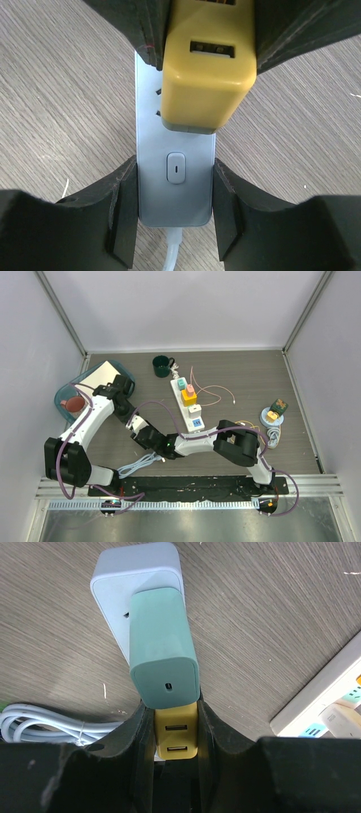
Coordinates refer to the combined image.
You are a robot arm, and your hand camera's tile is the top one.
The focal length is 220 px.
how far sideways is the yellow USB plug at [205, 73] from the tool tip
0.4 inches to the right.
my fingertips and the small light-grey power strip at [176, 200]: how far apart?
1.2 inches.
